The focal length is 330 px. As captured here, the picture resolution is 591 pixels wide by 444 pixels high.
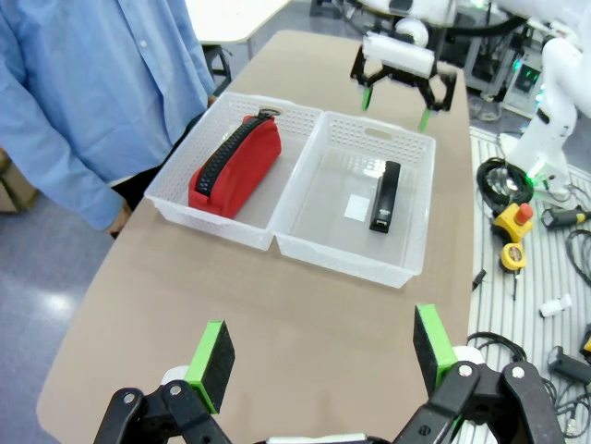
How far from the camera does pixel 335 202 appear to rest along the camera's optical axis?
578 millimetres

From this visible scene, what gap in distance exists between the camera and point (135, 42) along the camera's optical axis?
1.563ft

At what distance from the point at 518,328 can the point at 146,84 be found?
88.8cm

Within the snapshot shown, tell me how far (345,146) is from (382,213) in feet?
0.629

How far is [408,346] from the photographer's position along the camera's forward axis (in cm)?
44.4

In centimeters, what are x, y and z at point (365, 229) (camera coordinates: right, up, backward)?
(11.2, -0.4, -54.9)

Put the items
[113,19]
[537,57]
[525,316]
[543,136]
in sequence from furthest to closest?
[537,57]
[543,136]
[525,316]
[113,19]

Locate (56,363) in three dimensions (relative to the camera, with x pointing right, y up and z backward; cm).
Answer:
(-38.5, -21.8, -40.6)

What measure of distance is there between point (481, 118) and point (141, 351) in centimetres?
251.8

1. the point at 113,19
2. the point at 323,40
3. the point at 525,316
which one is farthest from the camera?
the point at 323,40

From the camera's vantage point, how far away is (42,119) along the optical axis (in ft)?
1.361

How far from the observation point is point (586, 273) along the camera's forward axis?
636 millimetres

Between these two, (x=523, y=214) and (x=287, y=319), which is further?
(x=523, y=214)

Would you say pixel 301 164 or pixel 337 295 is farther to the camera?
pixel 301 164

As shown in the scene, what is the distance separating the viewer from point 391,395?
0.407 metres

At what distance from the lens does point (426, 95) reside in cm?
41.8

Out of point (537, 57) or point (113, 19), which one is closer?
point (113, 19)

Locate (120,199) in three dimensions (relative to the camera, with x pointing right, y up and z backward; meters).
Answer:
(-0.346, 0.055, -0.592)

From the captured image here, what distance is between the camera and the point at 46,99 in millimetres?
420

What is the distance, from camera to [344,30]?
2781mm

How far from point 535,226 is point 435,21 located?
2.119ft

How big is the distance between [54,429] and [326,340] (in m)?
0.454

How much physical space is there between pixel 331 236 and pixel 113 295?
0.370 meters
